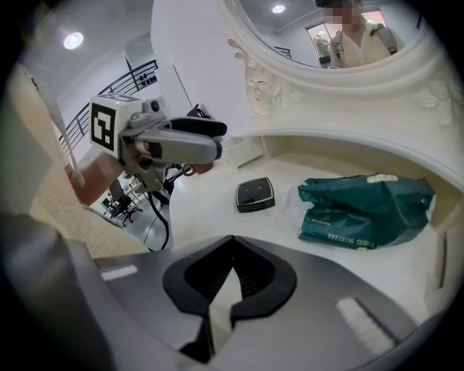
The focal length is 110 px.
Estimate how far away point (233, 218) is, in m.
0.182
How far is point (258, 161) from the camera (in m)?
0.319
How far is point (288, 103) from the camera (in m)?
0.244
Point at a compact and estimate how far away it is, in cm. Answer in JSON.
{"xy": [255, 194], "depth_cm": 18.2}
